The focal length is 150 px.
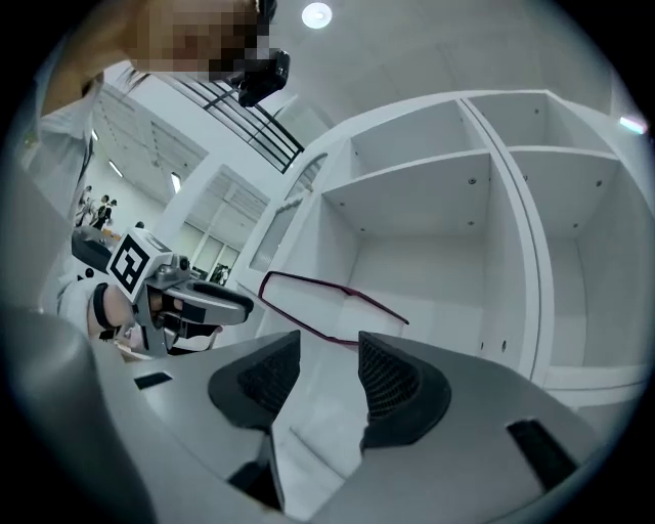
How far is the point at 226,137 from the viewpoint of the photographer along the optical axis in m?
1.46

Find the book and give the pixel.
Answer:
(317, 302)

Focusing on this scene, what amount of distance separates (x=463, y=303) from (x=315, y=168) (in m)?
0.63

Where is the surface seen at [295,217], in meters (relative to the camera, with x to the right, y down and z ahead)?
(-0.089, -0.114, 0.413)

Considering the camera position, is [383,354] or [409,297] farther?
[409,297]

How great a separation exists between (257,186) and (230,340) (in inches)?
76.81

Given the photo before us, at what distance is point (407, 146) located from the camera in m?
0.45

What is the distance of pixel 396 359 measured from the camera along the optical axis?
2.39 inches

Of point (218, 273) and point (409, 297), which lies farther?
point (218, 273)

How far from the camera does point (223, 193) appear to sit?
2.43 meters

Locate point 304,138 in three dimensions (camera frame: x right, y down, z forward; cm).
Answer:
(-49.1, -255.7, 278.6)

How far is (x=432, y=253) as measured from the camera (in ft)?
1.24

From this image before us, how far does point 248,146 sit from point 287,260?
2.23 m

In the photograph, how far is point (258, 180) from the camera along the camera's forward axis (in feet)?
6.08

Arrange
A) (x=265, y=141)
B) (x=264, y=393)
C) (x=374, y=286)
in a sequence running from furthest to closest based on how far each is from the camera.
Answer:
1. (x=265, y=141)
2. (x=374, y=286)
3. (x=264, y=393)

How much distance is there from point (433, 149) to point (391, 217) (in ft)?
1.11

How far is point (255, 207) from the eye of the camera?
2645 mm

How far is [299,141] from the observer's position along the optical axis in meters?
2.71
